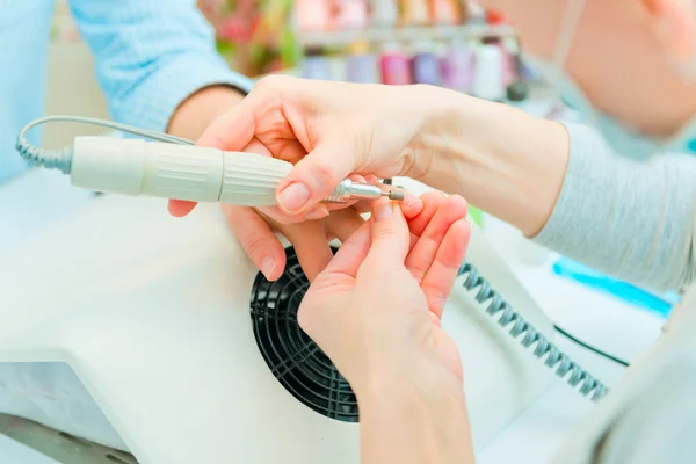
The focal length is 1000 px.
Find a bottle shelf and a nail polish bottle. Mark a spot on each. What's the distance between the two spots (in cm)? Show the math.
Bottle shelf: at (401, 34), depth ~ 113.5 cm
Nail polish bottle: at (488, 73), depth ~ 109.4 cm
Difference across the image ~ 10.7 cm
Depth difference = 113.5 - 109.4 = 4.1 cm
Straight-line distance = sqrt(difference across the image**2 + depth difference**2) = sqrt(10.7**2 + 4.1**2) = 11.5 cm
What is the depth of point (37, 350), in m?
0.47
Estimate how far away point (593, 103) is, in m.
0.41
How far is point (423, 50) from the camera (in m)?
1.13
